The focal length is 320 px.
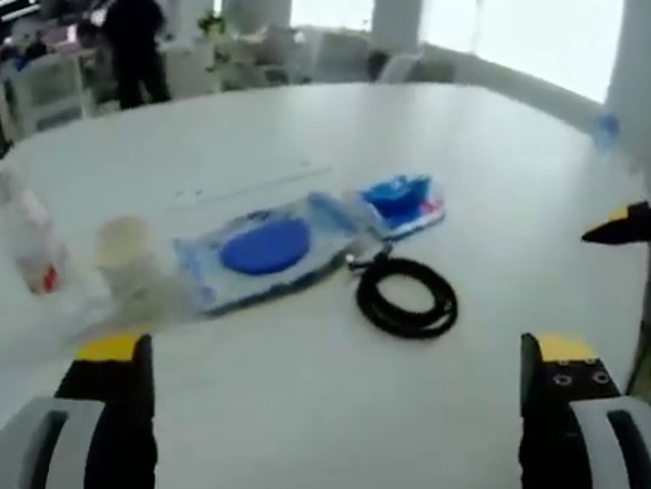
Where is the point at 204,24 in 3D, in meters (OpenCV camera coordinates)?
(-1.307, -2.254, 2.557)

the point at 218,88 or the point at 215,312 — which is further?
the point at 218,88

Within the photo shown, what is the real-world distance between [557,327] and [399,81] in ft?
4.596

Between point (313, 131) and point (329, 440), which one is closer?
point (329, 440)

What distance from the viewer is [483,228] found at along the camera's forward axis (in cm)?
43.5

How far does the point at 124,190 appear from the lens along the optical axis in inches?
17.26

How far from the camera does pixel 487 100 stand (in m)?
1.319

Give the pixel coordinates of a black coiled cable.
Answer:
[405,295]

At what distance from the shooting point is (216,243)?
35.2 centimetres

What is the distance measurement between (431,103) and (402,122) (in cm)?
35.1

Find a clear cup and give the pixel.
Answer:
(125, 251)

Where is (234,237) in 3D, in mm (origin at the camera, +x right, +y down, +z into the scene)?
(-107, -6, 362)

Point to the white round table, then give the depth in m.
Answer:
(516, 175), 0.610 m

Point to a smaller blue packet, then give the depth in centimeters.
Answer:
[399,200], 42.5 centimeters

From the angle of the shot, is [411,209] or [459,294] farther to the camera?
[411,209]

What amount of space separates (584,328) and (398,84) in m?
1.300

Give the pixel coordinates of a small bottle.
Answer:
(32,234)

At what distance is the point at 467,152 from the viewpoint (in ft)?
2.213

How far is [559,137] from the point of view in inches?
38.71

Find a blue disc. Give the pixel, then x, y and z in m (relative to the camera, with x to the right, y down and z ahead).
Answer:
(262, 251), at (-0.069, 0.008, 0.346)

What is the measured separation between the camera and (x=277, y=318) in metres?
0.296

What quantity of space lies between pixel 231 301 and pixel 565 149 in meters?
1.161

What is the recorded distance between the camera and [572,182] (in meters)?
0.622
